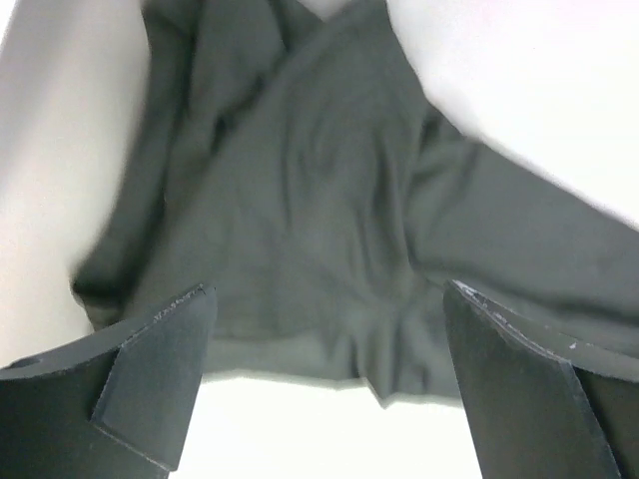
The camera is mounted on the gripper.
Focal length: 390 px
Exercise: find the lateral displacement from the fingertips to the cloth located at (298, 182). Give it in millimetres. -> 19 left
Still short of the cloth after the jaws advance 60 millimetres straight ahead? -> Yes
